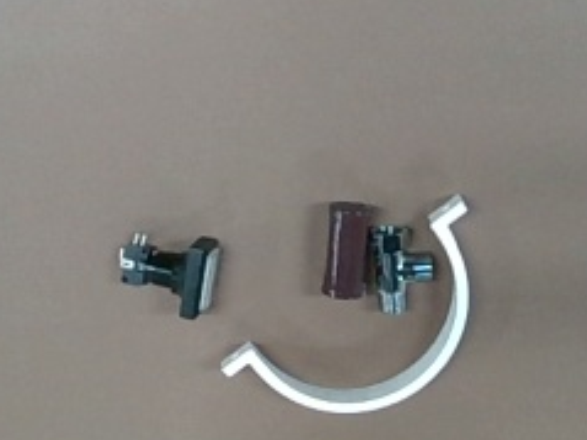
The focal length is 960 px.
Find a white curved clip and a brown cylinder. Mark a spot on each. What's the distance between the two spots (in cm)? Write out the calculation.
White curved clip: at (379, 396), depth: about 65.0 cm
Brown cylinder: at (347, 215), depth: about 62.3 cm
Gap across the image: about 12.7 cm
Depth gap = 65.0 - 62.3 = 2.7 cm
Straight-line distance = sqrt(gap across the image^2 + depth gap^2) = sqrt(12.7^2 + 2.7^2) = 13.0 cm
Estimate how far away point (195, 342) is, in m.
0.669
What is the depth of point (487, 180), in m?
0.637
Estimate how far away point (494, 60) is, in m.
0.623
